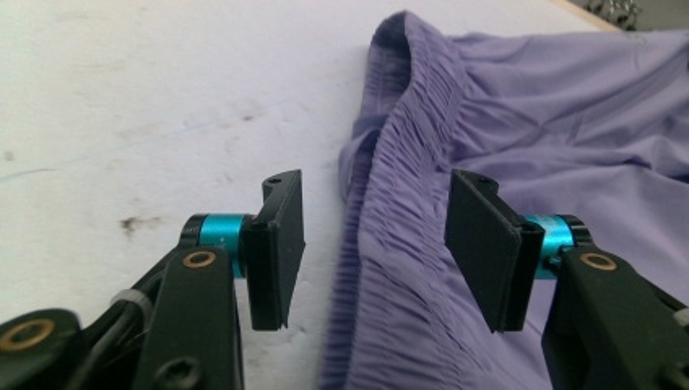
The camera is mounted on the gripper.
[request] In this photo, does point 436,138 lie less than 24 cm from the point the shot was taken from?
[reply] yep
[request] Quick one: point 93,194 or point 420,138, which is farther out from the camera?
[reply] point 420,138
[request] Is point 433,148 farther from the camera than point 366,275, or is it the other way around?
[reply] point 433,148
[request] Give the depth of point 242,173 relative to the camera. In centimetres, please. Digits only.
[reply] 15.5
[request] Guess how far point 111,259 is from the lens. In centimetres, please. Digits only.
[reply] 12.0
